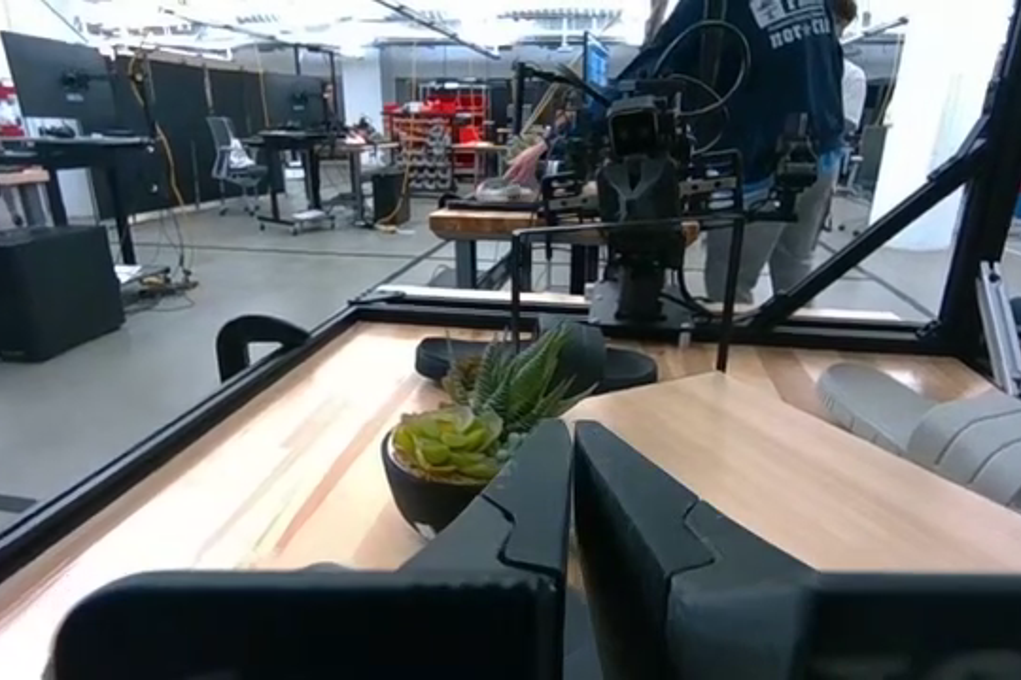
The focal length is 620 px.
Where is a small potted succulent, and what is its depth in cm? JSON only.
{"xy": [450, 444], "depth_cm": 35.4}
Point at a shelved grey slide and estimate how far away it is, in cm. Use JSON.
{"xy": [984, 437], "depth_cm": 40.8}
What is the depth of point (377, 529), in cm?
39.6
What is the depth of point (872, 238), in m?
0.672
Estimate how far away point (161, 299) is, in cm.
400.6
